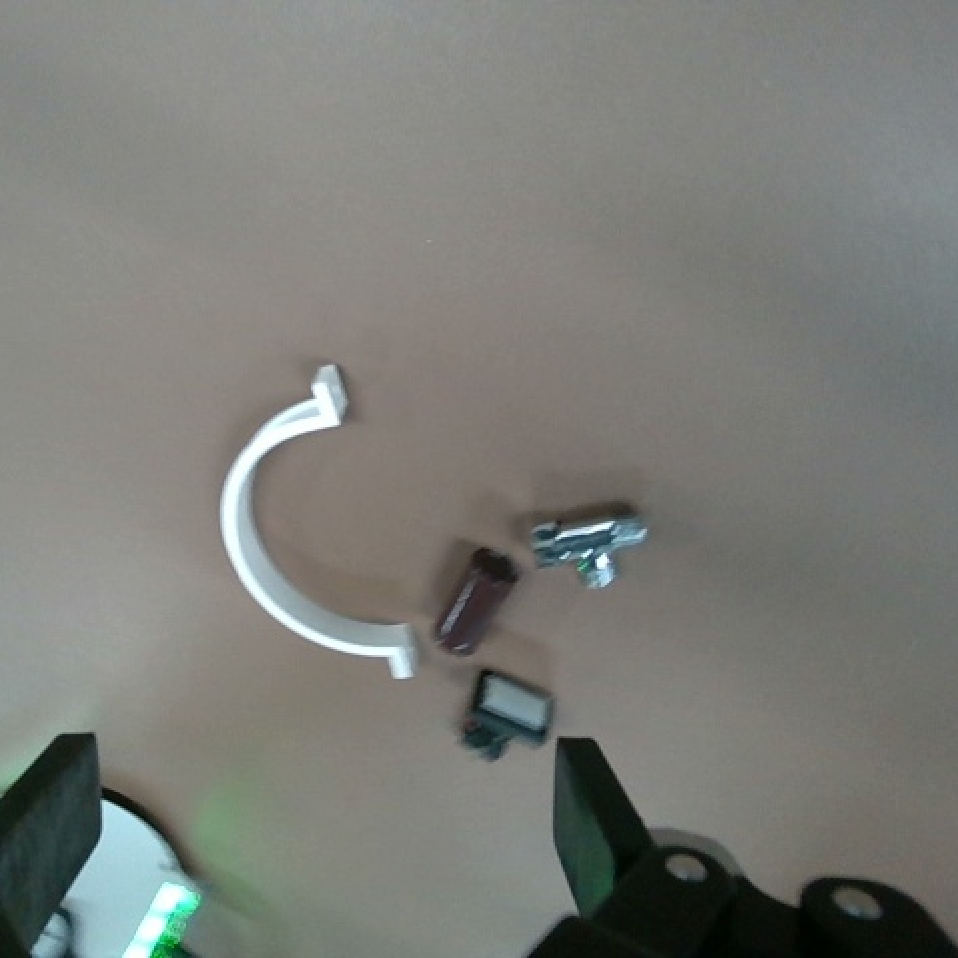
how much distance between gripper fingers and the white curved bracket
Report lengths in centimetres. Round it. 32
